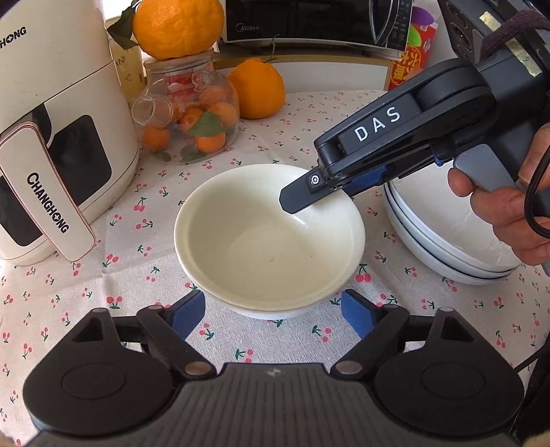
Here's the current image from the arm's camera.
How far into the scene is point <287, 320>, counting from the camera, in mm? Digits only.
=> 172
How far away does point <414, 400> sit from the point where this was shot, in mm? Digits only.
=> 43
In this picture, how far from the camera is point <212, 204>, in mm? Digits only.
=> 171
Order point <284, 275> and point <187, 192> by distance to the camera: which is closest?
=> point <284, 275>
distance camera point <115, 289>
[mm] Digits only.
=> 179
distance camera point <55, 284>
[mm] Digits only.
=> 176
